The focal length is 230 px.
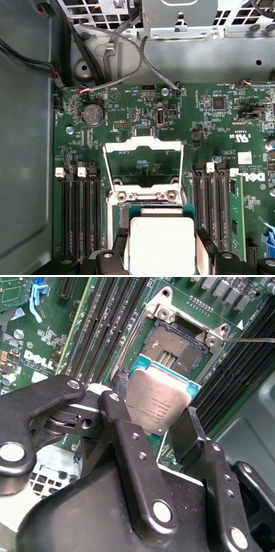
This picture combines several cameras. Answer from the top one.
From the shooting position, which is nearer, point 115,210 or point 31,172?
point 31,172

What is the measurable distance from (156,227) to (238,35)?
0.705 feet

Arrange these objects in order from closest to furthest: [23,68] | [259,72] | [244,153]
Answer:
[23,68] < [244,153] < [259,72]

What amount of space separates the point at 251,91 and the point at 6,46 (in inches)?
8.19

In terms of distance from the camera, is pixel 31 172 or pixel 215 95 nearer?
pixel 31 172

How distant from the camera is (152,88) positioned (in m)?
0.220

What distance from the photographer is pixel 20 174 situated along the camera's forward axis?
0.574 ft

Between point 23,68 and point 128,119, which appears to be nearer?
point 23,68

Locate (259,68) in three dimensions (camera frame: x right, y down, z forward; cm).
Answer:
(12.9, -7.3, 23.3)

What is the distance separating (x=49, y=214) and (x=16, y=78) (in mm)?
125

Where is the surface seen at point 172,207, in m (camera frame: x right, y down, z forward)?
(0.024, 0.048, 0.153)

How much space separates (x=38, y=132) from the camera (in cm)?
20.3

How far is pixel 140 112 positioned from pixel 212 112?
7.0 cm

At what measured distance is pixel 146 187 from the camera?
0.209 metres

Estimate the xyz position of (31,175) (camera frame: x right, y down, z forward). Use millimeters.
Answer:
(-88, 32, 190)

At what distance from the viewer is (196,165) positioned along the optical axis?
0.205 m

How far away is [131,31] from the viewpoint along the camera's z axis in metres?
0.242

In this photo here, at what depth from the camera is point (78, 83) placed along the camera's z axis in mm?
248

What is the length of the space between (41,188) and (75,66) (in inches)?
5.21

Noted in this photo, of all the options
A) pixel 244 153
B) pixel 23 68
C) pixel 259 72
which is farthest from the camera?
pixel 259 72

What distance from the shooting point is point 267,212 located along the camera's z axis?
0.675 feet

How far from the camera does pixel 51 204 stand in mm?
219

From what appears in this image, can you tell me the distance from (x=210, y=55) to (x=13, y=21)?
0.182m
